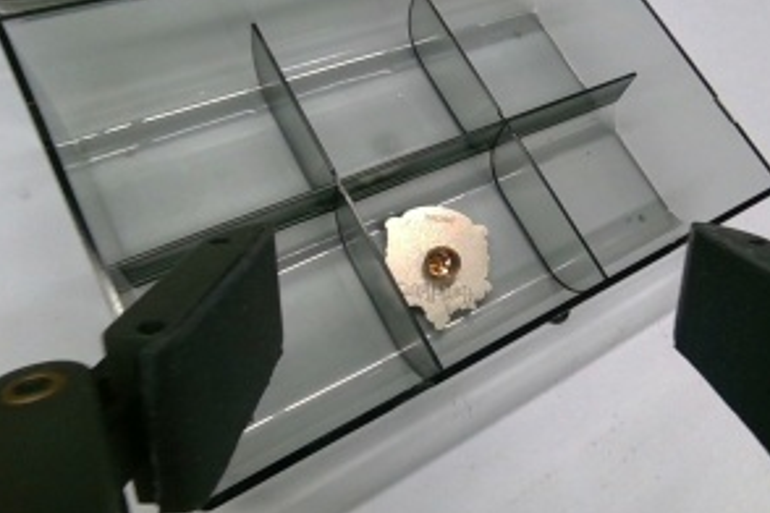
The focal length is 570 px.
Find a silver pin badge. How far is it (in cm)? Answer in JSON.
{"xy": [436, 252], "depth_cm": 18.3}
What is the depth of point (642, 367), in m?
0.19
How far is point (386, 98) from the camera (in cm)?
20.4
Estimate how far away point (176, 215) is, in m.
0.17
